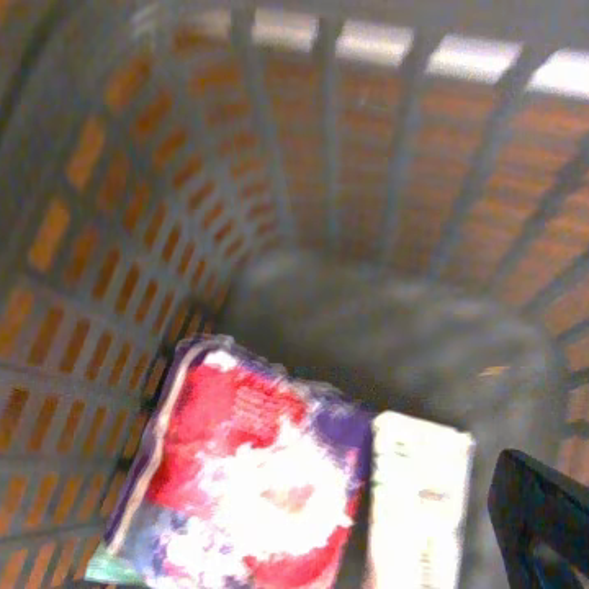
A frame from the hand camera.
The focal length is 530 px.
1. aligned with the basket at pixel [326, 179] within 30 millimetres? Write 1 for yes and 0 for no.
0
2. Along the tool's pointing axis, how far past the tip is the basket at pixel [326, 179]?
Roughly 0.221 metres
